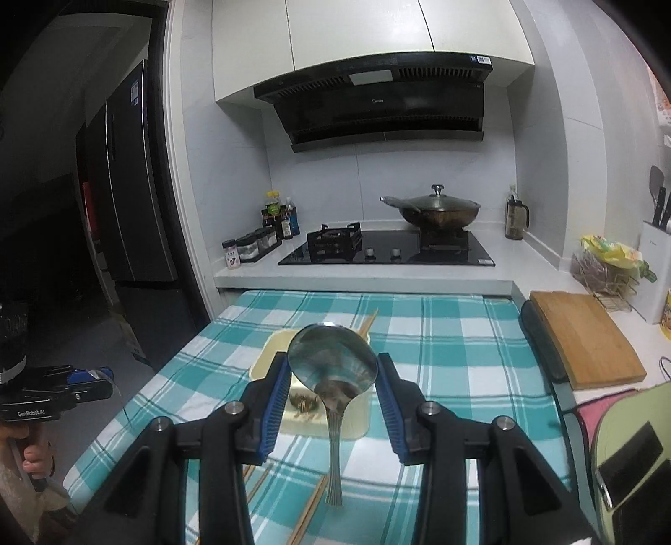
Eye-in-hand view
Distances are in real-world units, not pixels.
<question>Any idea how far the point at [189, 400] is from the point at [135, 328]? Tell me briefly.</question>
<answer>Close to 138.2 cm.</answer>
<question>Is the point at [135, 328] nearer the camera than the point at [189, 400] is? (Y/N)</question>
<answer>N</answer>
<question>Of the two, the point at [435, 154] and the point at [196, 122], which is closest to the camera? Tell me briefly.</question>
<answer>The point at [196, 122] is the nearer one.</answer>
<question>Depth estimate for the point at [217, 145], please. Tell me briefly.</question>
<answer>Somewhere near 87.9 cm.</answer>
<question>From where the camera stands, is the point at [310, 490] or the point at [193, 393] closer? Tell me briefly.</question>
<answer>The point at [310, 490] is closest.</answer>
<question>How far does the point at [217, 145] sit from the point at [310, 490]? Tell me briefly.</question>
<answer>Around 115.8 cm.</answer>
